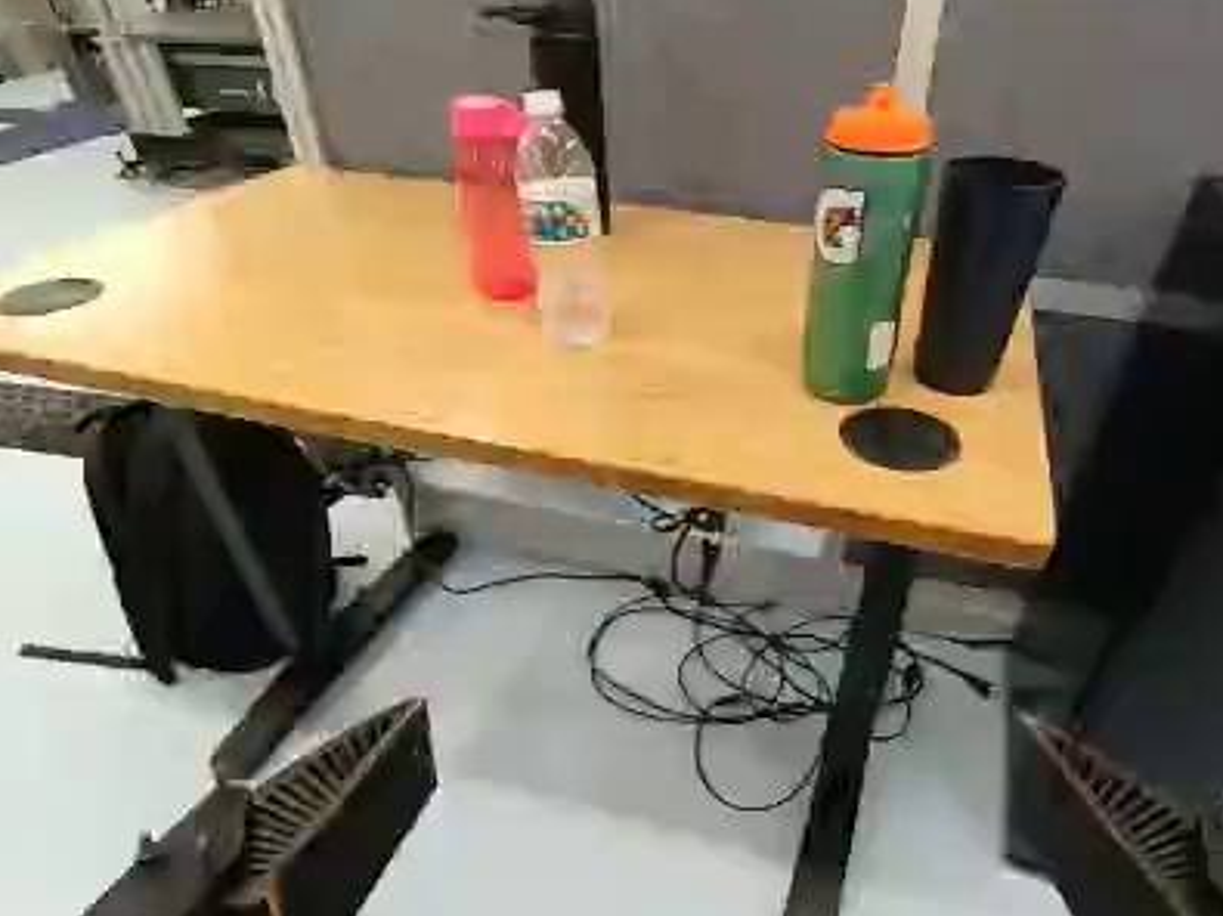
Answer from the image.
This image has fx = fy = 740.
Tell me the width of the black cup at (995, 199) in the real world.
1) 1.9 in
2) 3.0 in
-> 2
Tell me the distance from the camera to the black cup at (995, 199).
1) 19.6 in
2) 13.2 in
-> 1
